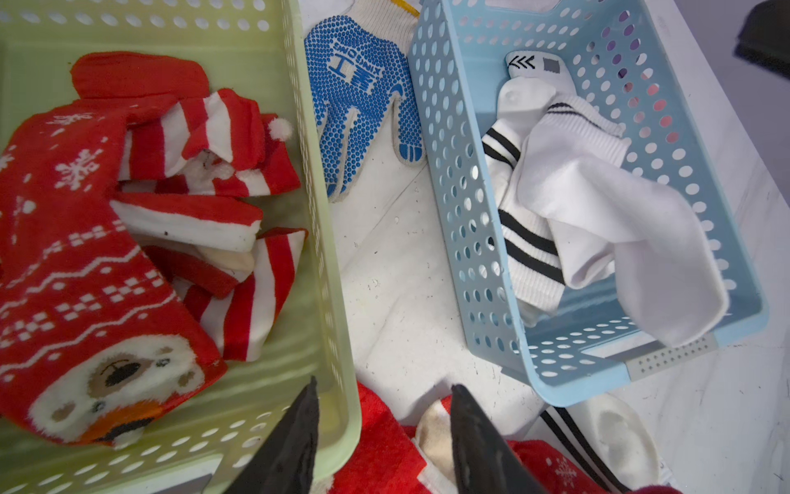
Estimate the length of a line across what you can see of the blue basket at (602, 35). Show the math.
Actual span ≈ 22.1 cm
Opposite edges: (442, 224), (694, 126)
Span in pixels = √((694 - 442)² + (224 - 126)²) = 270 px
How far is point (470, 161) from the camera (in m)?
0.182
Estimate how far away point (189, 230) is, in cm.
14.6
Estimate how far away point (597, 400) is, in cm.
22.5
